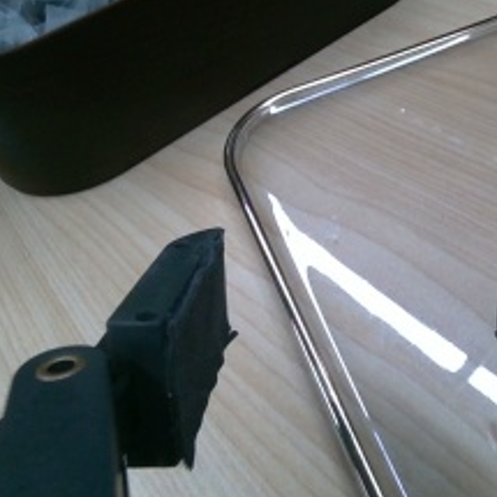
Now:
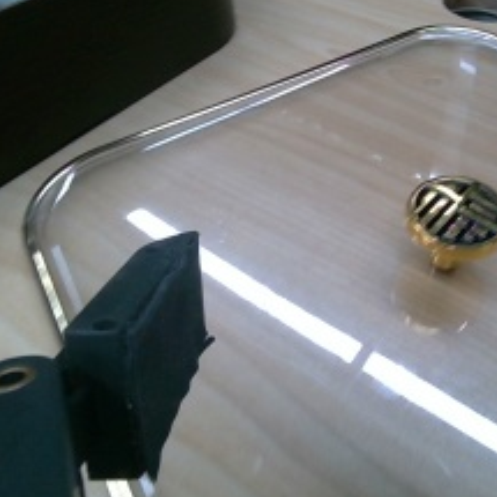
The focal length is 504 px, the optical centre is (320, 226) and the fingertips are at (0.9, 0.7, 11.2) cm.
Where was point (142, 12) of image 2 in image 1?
out of view
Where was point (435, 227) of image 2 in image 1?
out of view
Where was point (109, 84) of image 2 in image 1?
[294, 32]
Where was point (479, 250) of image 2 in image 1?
out of view
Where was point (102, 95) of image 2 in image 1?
[288, 43]
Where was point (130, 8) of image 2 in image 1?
out of view
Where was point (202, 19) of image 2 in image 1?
out of view
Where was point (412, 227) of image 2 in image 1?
out of view
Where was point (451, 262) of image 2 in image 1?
out of view
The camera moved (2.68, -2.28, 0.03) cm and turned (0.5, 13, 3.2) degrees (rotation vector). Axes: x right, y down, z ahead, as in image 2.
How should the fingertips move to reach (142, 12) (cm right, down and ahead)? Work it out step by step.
Same point in image 1: out of view, so can't triangulate
Estimated depth ~ 22.8 cm
Right of the camera = (x - centre x) * depth / focal length = (142 - 320) * 22.8 / 504 = -8.1 cm
Down from the camera = (y - centre y) * depth / focal length = (12 - 226) * 22.8 / 504 = -9.7 cm
From the fingertips = (right, down, depth) - fingertips = (-8.1, -9.7, 22.8) - (0.9, 0.7, 11.2) = (-9.0, -10.4, 11.6) cm
Between the fingers? no
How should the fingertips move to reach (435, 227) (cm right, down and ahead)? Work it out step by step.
Same point in image 1: out of view, so can't triangulate
Estimated depth ~ 15.8 cm
Right of the camera = (x - centre x) * depth / focal length = (435 - 320) * 15.8 / 504 = 3.6 cm
Down from the camera = (y - centre y) * depth / focal length = (227 - 226) * 15.8 / 504 = 0.0 cm
From the fingertips = (right, down, depth) - fingertips = (3.6, 0.0, 15.8) - (0.9, 0.7, 11.2) = (2.7, -0.7, 4.6) cm
Between the fingers? no
